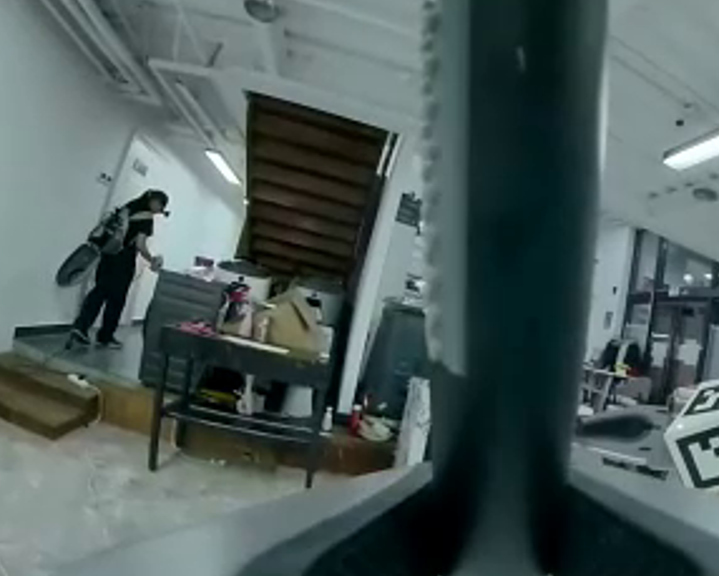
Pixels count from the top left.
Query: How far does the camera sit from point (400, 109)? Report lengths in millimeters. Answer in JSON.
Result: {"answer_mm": 2830}
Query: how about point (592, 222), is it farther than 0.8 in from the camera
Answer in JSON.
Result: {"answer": true}
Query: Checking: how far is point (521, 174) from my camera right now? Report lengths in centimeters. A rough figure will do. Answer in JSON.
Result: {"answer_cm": 5}
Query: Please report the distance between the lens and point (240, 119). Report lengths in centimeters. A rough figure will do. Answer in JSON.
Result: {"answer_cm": 355}
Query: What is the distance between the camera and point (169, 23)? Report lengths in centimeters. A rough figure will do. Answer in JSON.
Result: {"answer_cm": 256}
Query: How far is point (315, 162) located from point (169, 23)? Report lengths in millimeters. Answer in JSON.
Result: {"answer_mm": 1685}
